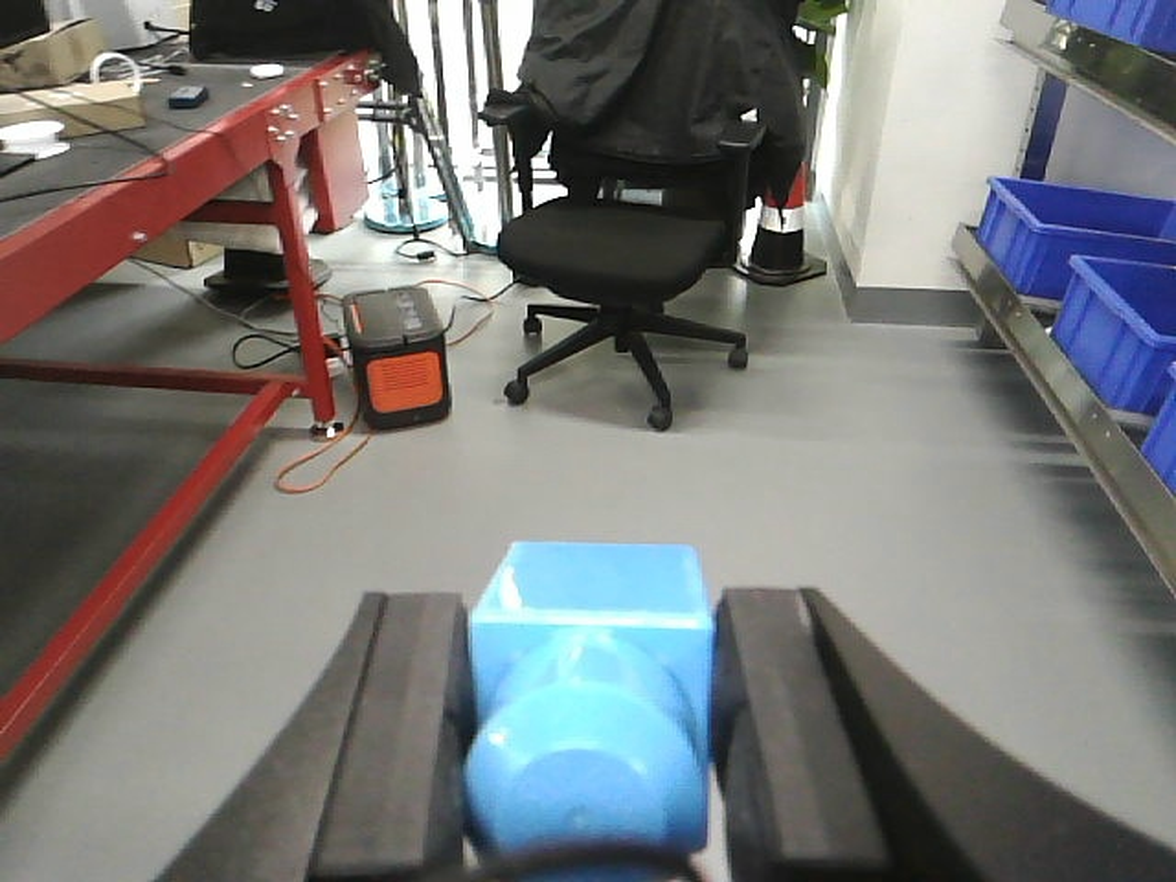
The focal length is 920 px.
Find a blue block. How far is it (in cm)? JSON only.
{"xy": [590, 634], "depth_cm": 10.4}
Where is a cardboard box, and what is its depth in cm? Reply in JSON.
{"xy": [50, 59], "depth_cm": 172.3}
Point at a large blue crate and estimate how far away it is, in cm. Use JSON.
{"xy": [1116, 320], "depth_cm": 156.7}
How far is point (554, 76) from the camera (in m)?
2.164
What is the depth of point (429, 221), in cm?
325.6
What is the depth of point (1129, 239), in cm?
185.7
